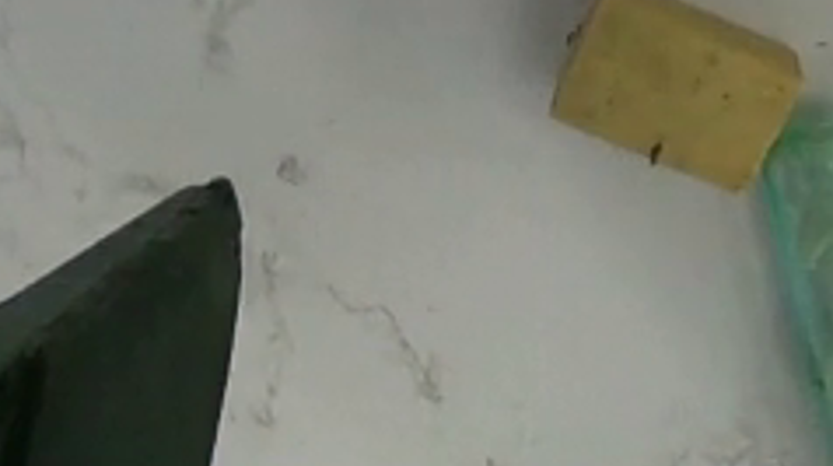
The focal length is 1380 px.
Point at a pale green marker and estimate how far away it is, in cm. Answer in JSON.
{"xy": [827, 324], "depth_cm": 21.6}
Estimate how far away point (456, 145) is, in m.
0.224
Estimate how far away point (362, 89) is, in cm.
22.1
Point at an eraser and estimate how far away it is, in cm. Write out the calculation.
Position in the image: (677, 82)
Edge pixels: (574, 33), (776, 136)
Apparent size = sqrt((776 - 574)^2 + (136 - 33)^2) = 227 px
Real size ≈ 3.4 cm
Distance = focal length * real size / apparent size = 1380 * 3.4 / 227 = 20.7 cm
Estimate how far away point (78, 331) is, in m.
0.101
